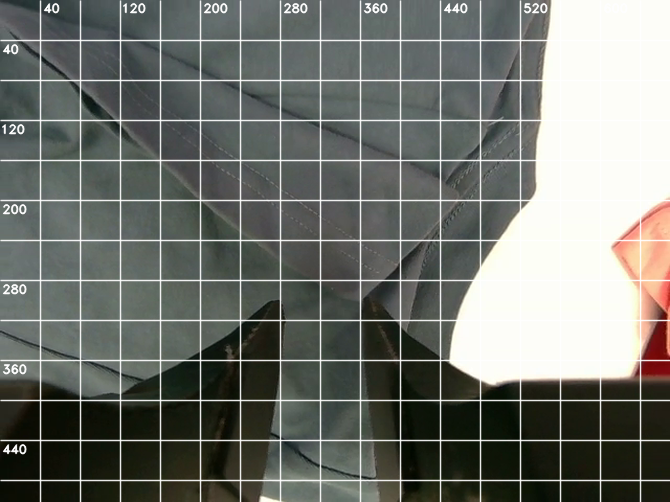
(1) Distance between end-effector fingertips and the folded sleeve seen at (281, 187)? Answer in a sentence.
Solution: The distance from the fingertips to the folded sleeve seen at (281, 187) is 46 mm.
